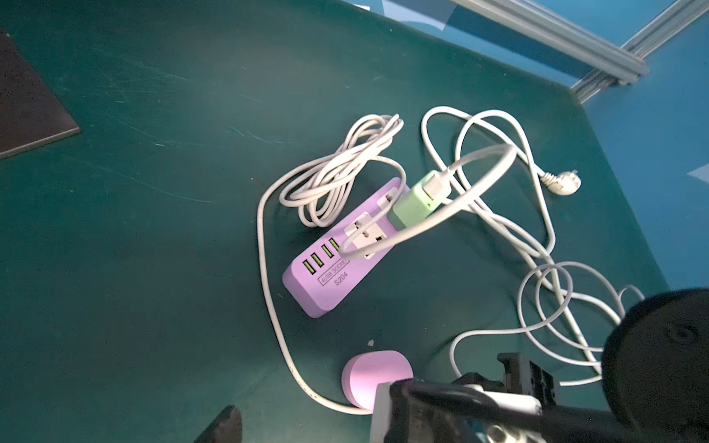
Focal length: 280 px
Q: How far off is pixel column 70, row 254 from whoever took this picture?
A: About 0.177 metres.
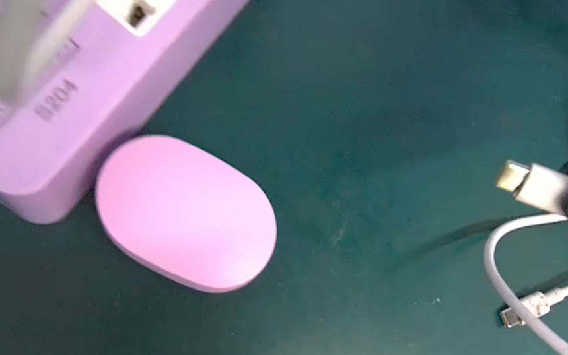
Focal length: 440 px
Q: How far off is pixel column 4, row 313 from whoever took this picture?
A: About 0.146 metres.
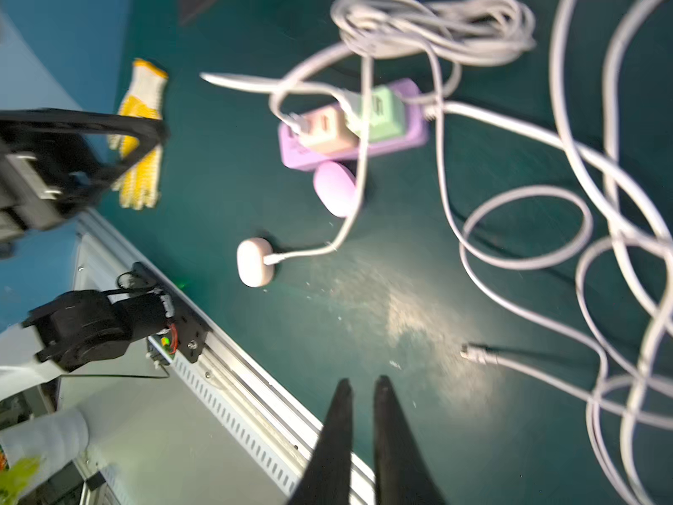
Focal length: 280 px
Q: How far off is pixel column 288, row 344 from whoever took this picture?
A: About 0.388 metres.
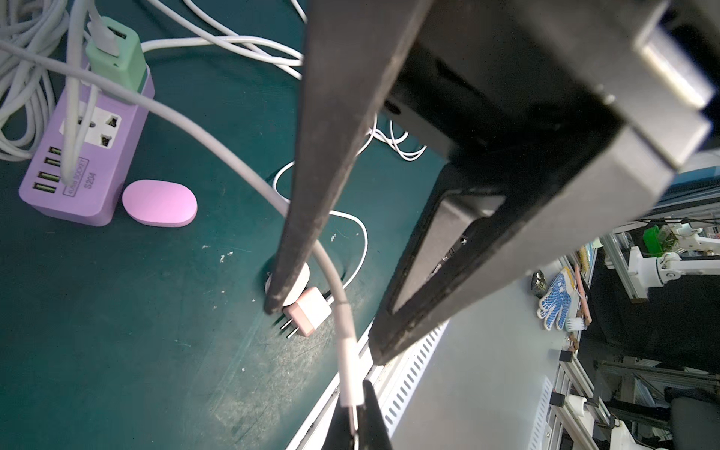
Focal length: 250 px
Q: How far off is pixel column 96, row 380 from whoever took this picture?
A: About 0.221 metres.
